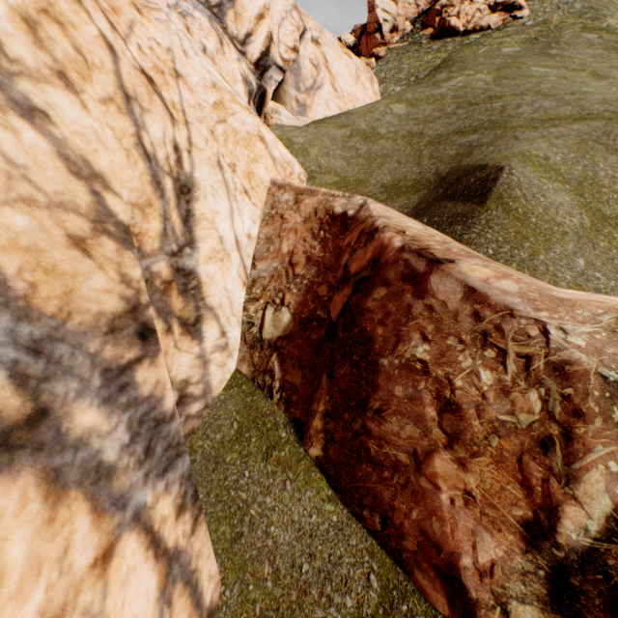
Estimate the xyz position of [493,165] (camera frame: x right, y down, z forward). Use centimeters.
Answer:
(411, -319, 688)

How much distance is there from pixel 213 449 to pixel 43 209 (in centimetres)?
412

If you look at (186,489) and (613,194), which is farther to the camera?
(613,194)

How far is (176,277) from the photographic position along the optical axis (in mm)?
5602

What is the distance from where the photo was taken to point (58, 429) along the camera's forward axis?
2521 mm

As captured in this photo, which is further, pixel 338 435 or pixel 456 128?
pixel 456 128

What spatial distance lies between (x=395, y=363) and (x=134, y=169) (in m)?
4.87

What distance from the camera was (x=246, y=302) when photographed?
706 centimetres

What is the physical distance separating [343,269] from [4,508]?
5.33 metres

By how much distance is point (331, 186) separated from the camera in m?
11.0

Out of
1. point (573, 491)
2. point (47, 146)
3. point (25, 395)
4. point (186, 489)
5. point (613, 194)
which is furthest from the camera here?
point (613, 194)

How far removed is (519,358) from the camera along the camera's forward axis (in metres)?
3.42

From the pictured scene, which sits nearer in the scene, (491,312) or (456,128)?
(491,312)

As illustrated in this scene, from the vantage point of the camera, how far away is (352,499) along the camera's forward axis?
3.95 meters

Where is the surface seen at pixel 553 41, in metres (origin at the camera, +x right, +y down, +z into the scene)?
(15.25, -16.69, 19.25)

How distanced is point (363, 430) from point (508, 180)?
19.1 ft

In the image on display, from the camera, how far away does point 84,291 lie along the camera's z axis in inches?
122

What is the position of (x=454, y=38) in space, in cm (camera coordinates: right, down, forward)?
(2159, -4024, 4591)

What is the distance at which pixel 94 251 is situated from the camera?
3334 mm

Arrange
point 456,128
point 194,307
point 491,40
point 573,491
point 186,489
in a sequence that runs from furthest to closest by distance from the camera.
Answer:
point 491,40
point 456,128
point 194,307
point 186,489
point 573,491

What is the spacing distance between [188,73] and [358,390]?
7.94m

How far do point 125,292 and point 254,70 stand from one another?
524 inches

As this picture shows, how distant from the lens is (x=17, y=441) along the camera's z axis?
2230mm
